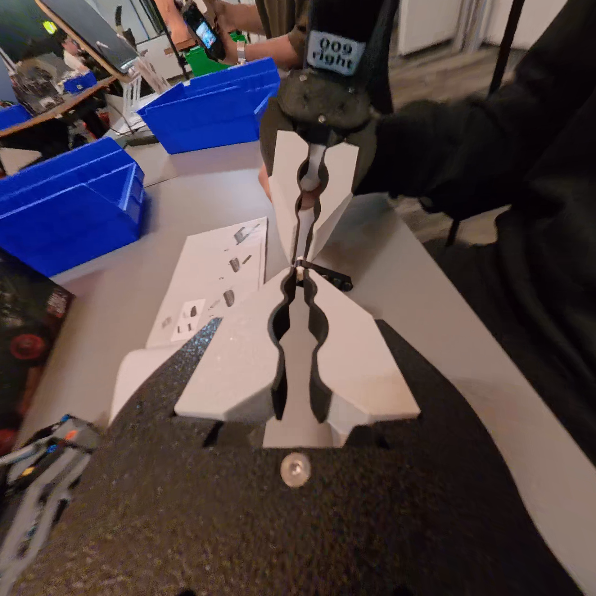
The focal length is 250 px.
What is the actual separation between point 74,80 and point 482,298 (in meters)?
4.183

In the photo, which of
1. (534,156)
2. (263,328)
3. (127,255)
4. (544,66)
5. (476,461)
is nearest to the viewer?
(476,461)

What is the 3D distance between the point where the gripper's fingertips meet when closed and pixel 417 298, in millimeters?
130

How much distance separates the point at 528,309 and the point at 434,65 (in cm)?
373.1

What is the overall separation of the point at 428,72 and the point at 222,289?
3584 millimetres

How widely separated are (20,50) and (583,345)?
7.936m

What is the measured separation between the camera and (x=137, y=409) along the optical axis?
0.065 metres

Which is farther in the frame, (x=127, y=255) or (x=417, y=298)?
(x=127, y=255)

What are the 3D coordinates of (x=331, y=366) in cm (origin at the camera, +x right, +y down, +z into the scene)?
(1.1, 2.1, 7.7)

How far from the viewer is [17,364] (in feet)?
0.850

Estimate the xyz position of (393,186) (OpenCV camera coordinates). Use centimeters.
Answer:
(11.7, -13.6, 30.5)

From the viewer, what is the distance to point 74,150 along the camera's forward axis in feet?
1.487

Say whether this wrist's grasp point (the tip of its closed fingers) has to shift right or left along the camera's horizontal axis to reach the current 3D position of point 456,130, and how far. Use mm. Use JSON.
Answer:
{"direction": "right", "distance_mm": 171}

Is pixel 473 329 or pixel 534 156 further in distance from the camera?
pixel 534 156

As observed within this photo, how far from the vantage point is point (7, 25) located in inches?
162.16

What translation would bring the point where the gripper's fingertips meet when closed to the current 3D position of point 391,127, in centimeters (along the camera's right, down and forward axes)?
(9.9, -16.6, 11.2)

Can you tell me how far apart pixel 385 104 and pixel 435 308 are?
1018 millimetres

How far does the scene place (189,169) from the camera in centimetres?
54.7

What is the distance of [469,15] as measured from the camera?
2.605m

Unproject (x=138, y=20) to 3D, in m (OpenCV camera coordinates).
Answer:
(-3.091, -5.391, 4.849)

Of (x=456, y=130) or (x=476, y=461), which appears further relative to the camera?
(x=456, y=130)

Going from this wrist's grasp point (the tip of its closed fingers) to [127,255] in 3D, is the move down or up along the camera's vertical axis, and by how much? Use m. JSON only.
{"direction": "up", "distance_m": 0.051}

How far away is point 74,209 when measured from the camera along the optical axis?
1.119 feet

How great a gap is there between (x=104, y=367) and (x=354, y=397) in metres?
0.299

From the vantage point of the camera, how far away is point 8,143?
2.277 meters

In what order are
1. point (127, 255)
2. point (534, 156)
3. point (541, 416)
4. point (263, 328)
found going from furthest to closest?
point (127, 255), point (534, 156), point (541, 416), point (263, 328)

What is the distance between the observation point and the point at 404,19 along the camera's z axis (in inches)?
106.77
